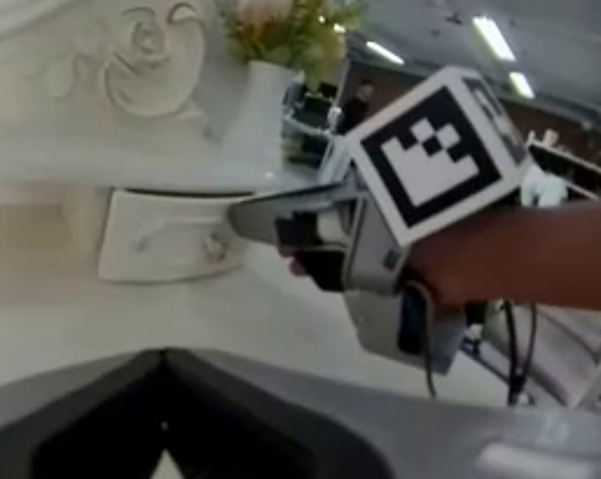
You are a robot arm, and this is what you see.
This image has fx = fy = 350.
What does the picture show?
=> A person's arm holds a grey gripper device with a marker cube on it near the front of a white drawer in ornate furniture, with flowers in a white vase behind.
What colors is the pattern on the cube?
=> Black and white
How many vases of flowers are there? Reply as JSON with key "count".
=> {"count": 1}
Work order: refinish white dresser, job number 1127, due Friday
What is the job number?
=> 1127
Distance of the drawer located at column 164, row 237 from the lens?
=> It's 284mm away.
